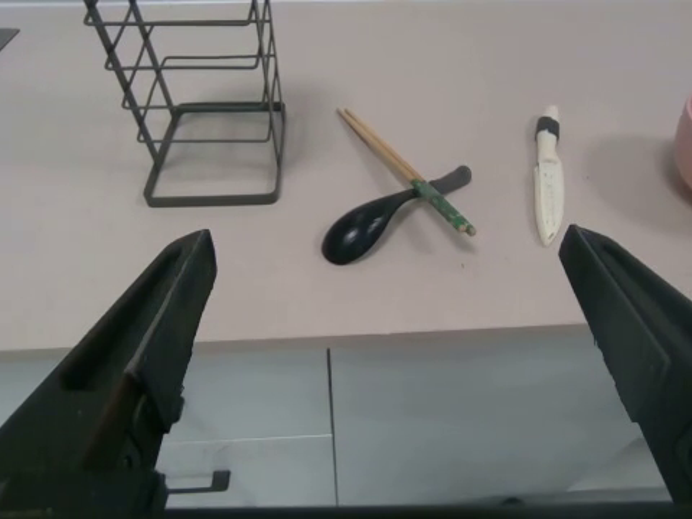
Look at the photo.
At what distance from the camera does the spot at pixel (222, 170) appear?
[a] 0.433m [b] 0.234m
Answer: a
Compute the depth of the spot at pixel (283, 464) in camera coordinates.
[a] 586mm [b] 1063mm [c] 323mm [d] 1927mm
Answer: a
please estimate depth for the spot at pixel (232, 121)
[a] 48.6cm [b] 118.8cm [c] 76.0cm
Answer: a
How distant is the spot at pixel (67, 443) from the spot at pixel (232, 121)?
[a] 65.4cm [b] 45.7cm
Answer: b
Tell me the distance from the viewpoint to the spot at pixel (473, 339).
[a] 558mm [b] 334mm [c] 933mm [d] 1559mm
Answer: b
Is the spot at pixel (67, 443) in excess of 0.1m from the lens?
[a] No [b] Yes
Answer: a
